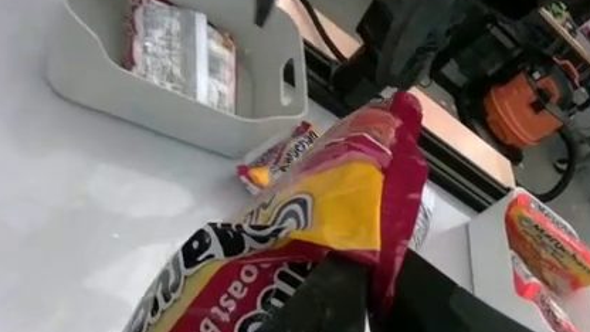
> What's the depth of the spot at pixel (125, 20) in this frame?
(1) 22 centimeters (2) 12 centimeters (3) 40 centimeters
3
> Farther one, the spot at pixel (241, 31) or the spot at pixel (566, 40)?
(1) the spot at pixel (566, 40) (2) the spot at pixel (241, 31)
1
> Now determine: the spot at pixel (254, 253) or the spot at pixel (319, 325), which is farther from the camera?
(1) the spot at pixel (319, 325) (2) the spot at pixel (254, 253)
2
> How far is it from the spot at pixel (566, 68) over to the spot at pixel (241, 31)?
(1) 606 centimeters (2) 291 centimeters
2
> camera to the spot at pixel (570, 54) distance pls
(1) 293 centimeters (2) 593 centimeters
1
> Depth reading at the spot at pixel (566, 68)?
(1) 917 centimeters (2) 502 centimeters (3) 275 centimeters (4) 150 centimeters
3
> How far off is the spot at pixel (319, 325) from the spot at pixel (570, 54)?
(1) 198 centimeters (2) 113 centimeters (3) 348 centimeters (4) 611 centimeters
3
